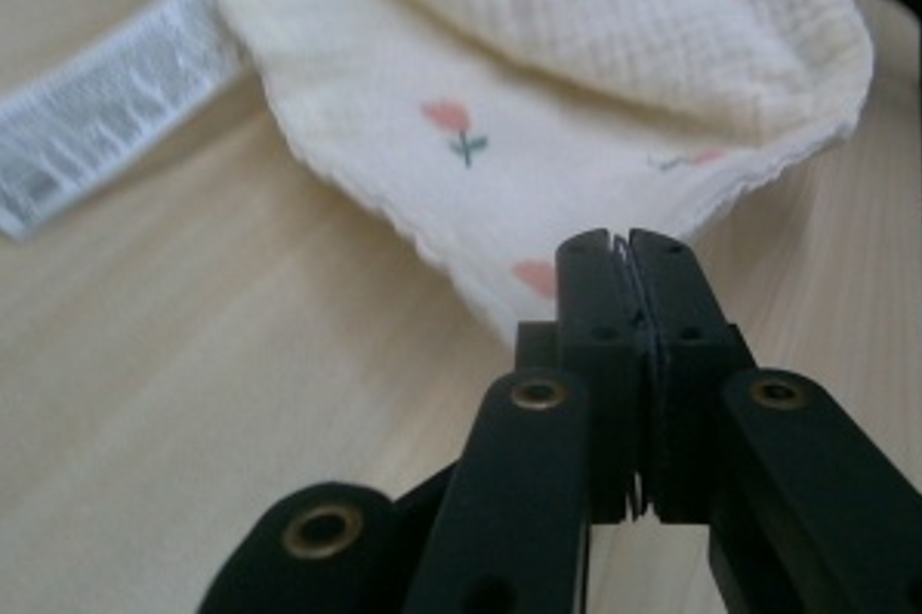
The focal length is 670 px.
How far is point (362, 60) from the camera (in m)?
0.206
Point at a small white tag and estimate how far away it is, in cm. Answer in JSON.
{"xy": [57, 137], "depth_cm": 17.5}
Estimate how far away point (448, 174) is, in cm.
18.7
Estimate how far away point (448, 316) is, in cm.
17.8
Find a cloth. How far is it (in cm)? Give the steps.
Pixel: (562, 50)
Edges: (272, 106), (858, 106)
Size in the image = 858 - 272 = 586 px
Physical size ≈ 17.0 cm
Distance = focal length · physical size / size in the image = 670 · 17.0 / 586 = 19.4 cm
